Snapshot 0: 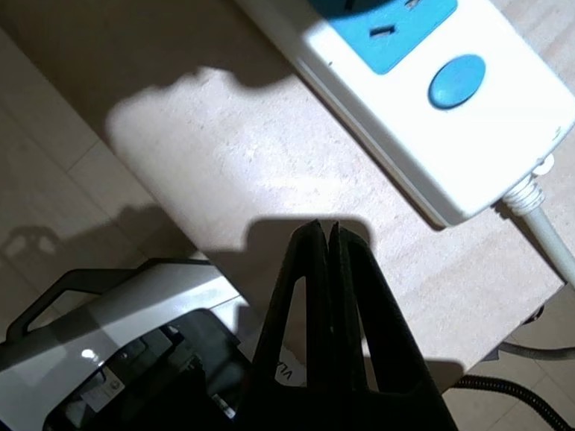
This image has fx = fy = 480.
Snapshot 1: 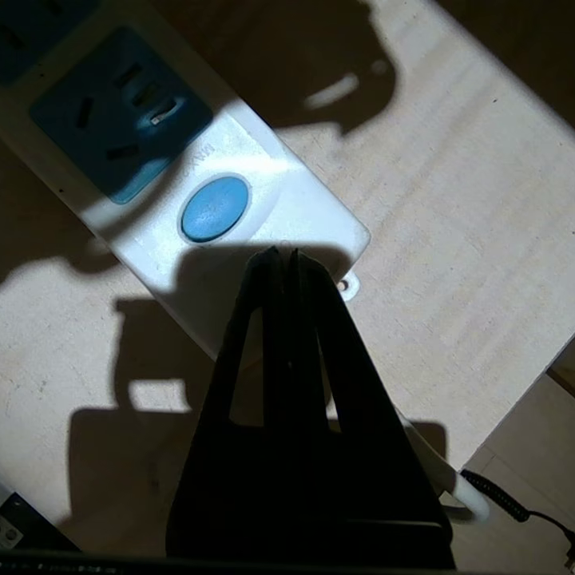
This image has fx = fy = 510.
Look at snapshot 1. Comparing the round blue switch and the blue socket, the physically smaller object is the round blue switch.
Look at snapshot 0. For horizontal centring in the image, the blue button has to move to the left.
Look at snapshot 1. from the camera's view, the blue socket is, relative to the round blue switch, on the left.
